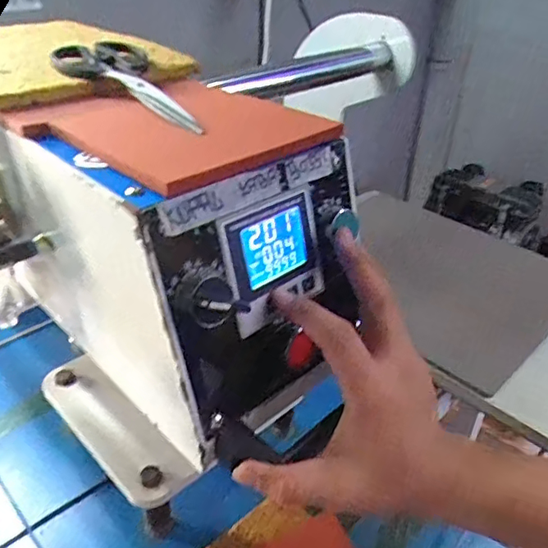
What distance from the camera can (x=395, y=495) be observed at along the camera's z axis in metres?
0.303

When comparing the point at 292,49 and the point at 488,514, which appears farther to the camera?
the point at 292,49

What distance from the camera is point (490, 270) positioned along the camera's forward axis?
3.439ft

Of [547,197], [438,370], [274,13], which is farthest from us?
[547,197]

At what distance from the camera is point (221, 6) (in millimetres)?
1084

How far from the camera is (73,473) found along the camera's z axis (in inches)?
19.54

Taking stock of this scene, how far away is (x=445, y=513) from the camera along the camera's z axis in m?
0.312

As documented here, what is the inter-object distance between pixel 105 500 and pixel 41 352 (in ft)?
0.774

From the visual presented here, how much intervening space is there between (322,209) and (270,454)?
0.151 metres

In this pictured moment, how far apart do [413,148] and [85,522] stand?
4.456ft

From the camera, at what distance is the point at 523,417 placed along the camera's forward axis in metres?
0.659

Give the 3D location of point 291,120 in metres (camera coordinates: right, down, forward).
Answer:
(0.012, -0.104, 0.355)

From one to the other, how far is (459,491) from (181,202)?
233 mm

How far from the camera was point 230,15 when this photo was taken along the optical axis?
108.5 centimetres

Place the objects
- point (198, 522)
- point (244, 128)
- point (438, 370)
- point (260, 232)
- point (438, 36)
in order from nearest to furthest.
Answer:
point (260, 232), point (244, 128), point (198, 522), point (438, 370), point (438, 36)

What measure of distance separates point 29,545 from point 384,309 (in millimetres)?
362

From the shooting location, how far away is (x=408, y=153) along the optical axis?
1.545m

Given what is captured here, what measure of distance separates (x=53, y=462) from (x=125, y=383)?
0.693 feet

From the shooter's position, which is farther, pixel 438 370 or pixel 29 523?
pixel 438 370

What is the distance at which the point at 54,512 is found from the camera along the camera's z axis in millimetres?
465

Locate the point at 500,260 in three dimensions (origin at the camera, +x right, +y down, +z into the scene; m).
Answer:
(0.442, -0.026, 1.024)

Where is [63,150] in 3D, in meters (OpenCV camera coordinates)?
(-0.125, -0.073, 0.311)

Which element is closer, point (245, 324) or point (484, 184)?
point (245, 324)
